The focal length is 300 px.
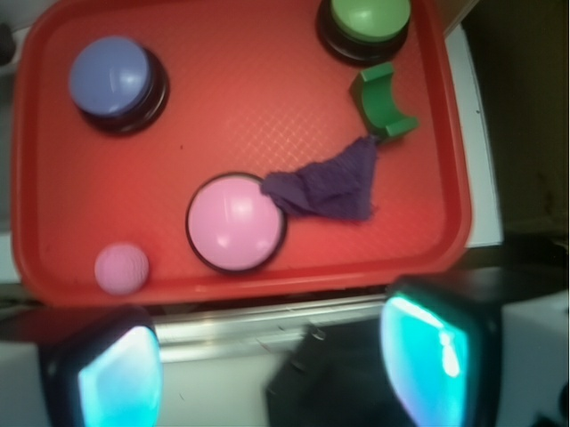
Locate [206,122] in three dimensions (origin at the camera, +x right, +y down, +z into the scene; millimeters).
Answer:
(-64, -94, 288)

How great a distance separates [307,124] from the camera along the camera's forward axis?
0.287m

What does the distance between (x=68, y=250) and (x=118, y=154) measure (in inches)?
4.21

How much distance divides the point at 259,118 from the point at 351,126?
9.0 centimetres

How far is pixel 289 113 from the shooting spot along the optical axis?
0.943 feet

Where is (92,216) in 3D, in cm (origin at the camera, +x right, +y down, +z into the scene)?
(-17.5, -0.1, 28.2)

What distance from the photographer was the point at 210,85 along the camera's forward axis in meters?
0.290

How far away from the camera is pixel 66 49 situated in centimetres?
29.2

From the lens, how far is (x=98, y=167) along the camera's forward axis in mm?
285

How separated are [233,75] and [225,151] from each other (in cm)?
7.9

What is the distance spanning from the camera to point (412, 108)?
0.953 feet

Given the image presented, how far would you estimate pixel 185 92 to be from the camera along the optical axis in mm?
289

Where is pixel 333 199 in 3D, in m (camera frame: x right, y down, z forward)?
(0.058, -0.017, 0.274)

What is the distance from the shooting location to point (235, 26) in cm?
29.4

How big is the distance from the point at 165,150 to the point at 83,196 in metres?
0.094

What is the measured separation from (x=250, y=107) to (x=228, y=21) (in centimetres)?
9.7

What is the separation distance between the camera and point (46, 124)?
0.288 meters

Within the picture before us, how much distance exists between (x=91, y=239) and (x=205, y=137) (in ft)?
0.492
